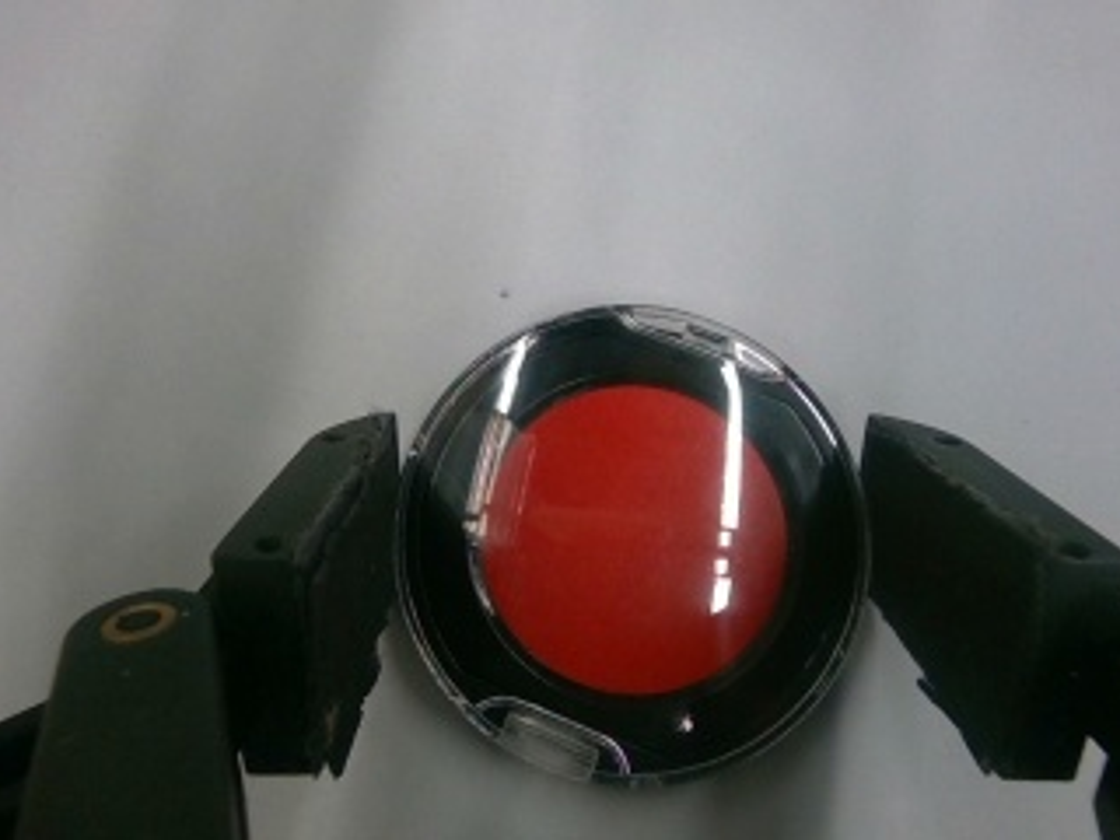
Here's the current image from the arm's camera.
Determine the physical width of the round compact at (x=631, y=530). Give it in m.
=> 0.053 metres
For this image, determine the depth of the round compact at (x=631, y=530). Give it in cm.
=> 8.8 centimetres
